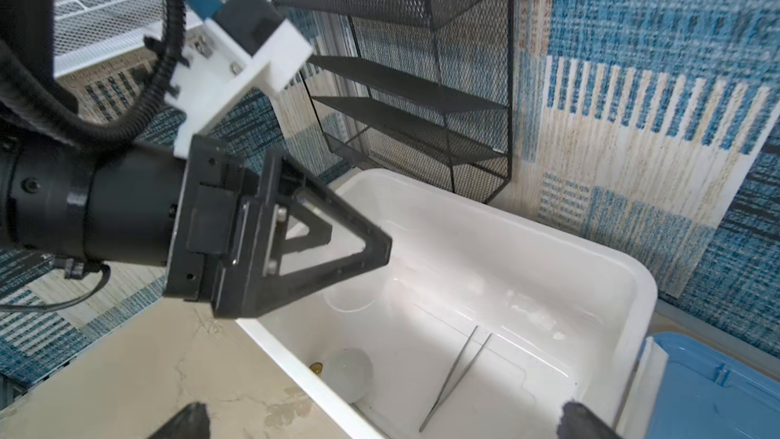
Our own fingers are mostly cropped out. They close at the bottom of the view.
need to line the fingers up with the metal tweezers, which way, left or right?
Right
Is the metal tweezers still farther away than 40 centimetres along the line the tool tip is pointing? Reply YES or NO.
NO
